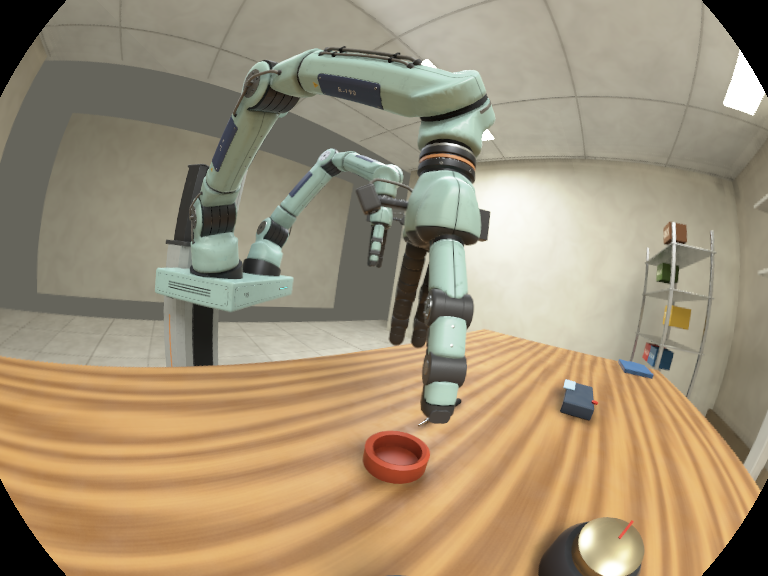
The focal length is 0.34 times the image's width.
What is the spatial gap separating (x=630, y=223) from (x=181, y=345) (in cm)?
401.2

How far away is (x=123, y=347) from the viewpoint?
149.0cm

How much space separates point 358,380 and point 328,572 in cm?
38.5

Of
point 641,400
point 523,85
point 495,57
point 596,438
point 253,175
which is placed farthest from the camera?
point 253,175

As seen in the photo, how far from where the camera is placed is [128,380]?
24.1cm

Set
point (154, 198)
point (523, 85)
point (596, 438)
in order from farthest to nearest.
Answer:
point (154, 198)
point (523, 85)
point (596, 438)

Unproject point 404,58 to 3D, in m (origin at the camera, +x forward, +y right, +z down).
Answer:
(0.218, 0.024, -0.269)

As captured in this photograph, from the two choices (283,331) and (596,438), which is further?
(283,331)

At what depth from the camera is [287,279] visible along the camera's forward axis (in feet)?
3.310

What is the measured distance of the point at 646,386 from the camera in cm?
48.9

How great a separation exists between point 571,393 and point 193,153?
5256 millimetres

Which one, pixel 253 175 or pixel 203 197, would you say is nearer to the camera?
pixel 203 197

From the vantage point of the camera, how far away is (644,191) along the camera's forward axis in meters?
1.827

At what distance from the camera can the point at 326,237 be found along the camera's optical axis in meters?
5.548

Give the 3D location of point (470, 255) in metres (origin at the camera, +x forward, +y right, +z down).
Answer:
(3.567, 1.248, -0.469)

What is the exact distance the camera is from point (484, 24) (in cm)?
106.4

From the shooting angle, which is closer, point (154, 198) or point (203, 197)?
point (203, 197)

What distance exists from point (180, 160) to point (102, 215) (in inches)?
65.24

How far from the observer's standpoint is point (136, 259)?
281.1 cm

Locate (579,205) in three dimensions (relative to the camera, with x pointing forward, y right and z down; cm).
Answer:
(248.3, 245.7, -103.7)

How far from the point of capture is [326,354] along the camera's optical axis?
2.816 m

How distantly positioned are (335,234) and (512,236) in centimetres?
385.7

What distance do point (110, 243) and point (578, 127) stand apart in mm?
6580
